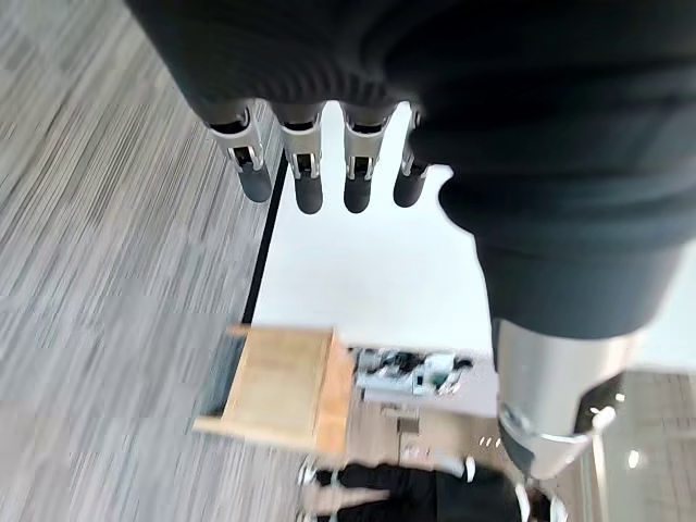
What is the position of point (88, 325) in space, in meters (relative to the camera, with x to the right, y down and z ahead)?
(-0.542, 0.092, 0.694)

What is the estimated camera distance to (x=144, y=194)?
2.641ft

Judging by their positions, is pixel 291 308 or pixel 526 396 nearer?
pixel 526 396

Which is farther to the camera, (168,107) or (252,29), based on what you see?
(168,107)

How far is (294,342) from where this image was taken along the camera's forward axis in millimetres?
1061

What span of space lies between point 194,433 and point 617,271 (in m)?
1.164

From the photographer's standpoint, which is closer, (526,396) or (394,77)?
(394,77)

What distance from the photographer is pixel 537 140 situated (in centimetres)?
5.8

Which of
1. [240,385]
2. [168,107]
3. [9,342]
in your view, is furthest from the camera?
[240,385]

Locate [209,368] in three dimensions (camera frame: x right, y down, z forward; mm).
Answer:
(-449, 269, 1048)

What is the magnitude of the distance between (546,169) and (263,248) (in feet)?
4.246

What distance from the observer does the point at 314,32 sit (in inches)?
2.48

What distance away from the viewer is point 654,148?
2.46 inches

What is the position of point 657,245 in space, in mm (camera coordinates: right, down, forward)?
(63, -7, 71)

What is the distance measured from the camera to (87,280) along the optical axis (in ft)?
2.257

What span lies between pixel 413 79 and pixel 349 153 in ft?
0.272

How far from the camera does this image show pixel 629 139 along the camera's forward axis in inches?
2.40

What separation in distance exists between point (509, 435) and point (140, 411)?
3.074 feet

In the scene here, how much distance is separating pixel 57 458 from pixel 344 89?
885 mm

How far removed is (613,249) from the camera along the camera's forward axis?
66 millimetres

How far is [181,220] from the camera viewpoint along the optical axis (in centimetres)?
91.3

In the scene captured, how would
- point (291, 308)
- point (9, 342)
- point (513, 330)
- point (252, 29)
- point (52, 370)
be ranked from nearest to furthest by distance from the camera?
point (252, 29) → point (513, 330) → point (9, 342) → point (52, 370) → point (291, 308)

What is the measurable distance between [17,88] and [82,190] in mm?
185
